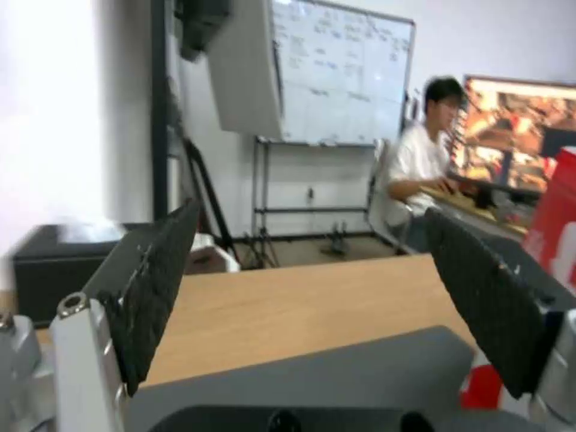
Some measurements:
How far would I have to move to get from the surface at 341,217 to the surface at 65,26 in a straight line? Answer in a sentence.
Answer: The real-world distance between the surface at 341,217 and the surface at 65,26 is approximately 3.2 m.
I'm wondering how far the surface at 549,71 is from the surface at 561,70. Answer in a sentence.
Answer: As the crow flies, the surface at 561,70 to the surface at 549,71 is 0.2 m.
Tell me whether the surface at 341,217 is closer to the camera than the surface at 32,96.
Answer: Nope.
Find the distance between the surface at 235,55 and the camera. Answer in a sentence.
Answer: The distance between the lens and the surface at 235,55 is 1.6 m.
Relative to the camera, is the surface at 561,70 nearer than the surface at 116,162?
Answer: Nope.
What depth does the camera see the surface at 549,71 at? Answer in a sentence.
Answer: The surface at 549,71 lies at roughly 3.8 m from the camera.
